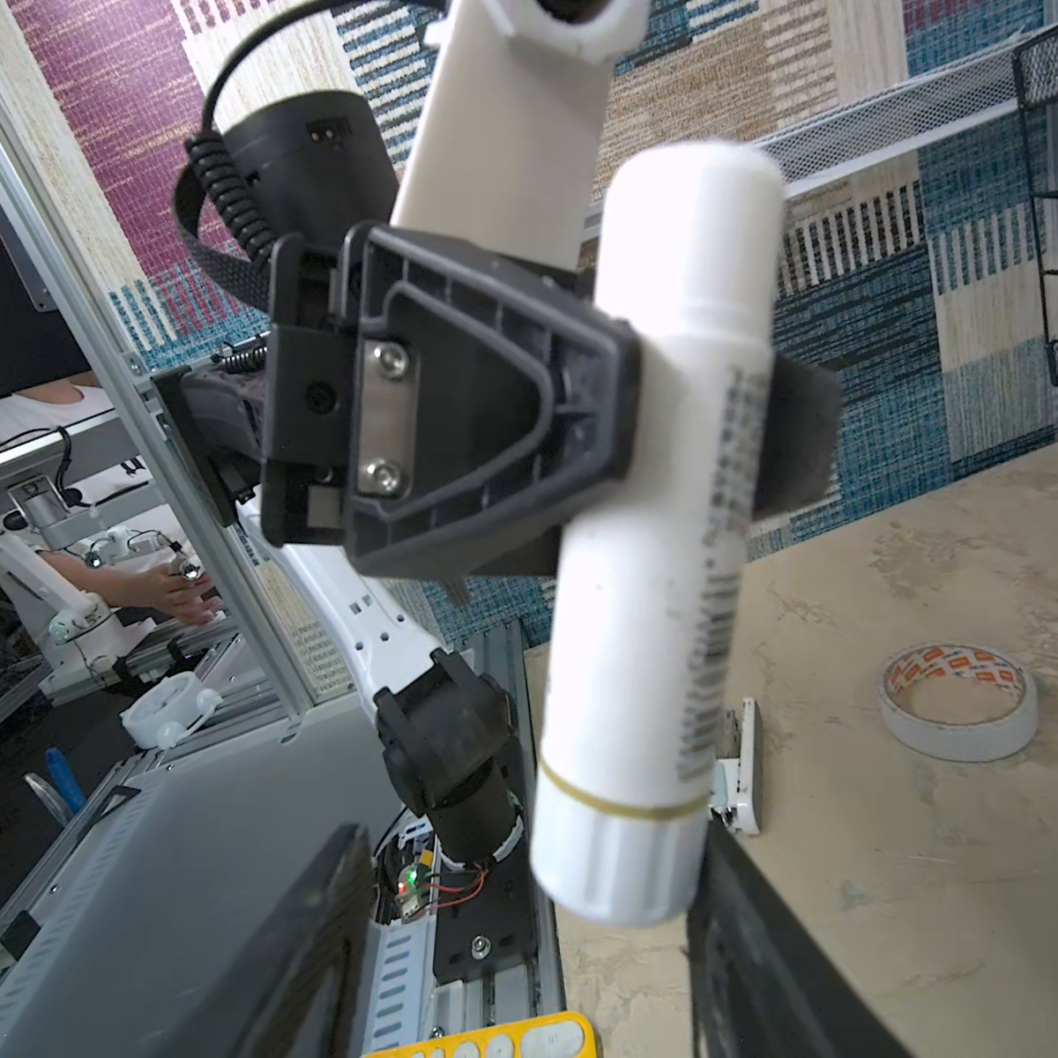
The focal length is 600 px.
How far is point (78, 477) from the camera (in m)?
0.74
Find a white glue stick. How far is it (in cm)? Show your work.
Position in the image: (694, 207)
Opposite edges: (607, 922), (706, 143)
Size in the image = √((706 - 607)² + (922 - 143)²) = 785 px
Physical size ≈ 9.0 cm
Distance = focal length × physical size / size in the image = 600 × 9.0 / 785 = 6.9 cm
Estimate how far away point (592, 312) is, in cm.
7.2
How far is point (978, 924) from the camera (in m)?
0.31
